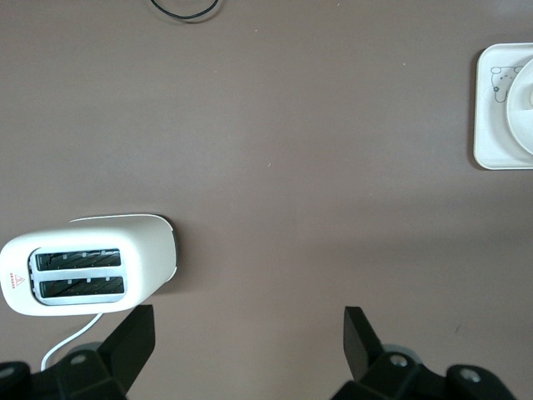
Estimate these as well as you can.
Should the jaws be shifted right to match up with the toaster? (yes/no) no
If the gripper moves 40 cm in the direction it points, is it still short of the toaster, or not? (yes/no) no
